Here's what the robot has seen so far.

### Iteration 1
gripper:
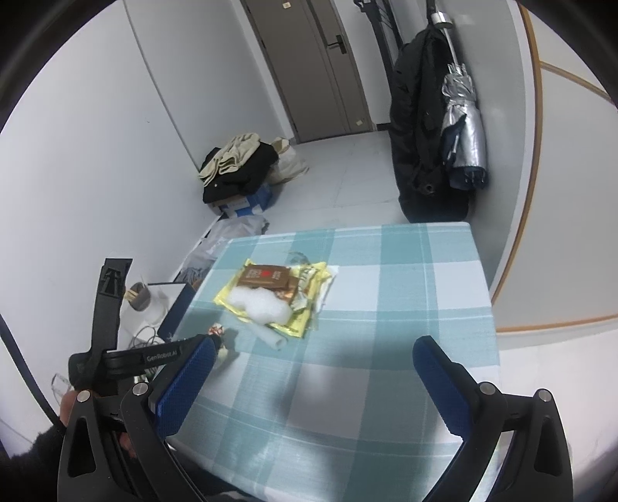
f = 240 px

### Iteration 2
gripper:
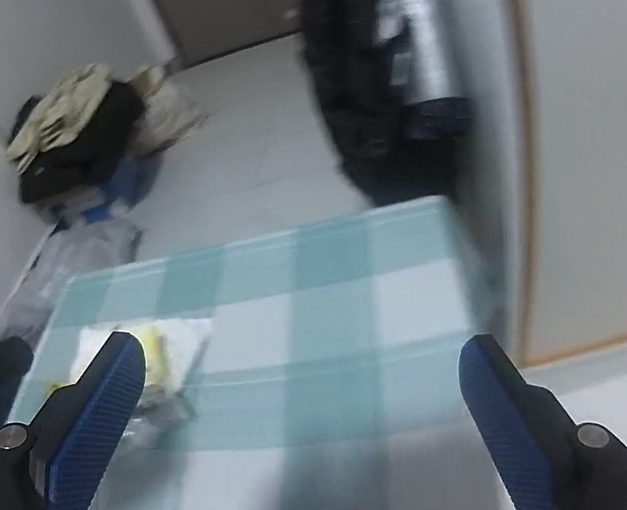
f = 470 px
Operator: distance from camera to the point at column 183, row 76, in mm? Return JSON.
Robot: {"estimate_mm": 2427}
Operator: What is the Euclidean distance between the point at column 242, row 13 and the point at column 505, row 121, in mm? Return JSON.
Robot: {"estimate_mm": 2419}
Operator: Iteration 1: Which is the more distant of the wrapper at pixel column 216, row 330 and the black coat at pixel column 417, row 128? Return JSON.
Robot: {"estimate": "black coat"}
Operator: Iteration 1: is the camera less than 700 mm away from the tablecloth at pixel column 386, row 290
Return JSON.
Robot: {"estimate": true}
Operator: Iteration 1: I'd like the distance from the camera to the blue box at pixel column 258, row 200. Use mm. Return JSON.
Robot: {"estimate_mm": 1423}
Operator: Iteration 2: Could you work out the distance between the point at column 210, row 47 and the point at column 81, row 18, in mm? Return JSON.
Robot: {"estimate_mm": 881}
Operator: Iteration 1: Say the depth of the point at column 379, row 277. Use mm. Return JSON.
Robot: {"estimate_mm": 300}
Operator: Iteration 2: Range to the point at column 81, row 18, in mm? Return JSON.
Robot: {"estimate_mm": 1752}
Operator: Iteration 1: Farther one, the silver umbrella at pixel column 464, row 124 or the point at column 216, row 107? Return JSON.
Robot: {"estimate": "point at column 216, row 107"}
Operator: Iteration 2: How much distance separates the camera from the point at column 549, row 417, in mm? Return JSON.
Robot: {"estimate_mm": 79}
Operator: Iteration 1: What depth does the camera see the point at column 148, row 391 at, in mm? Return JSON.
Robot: {"estimate_mm": 60}
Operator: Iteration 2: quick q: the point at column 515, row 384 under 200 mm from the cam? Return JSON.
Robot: {"estimate": true}
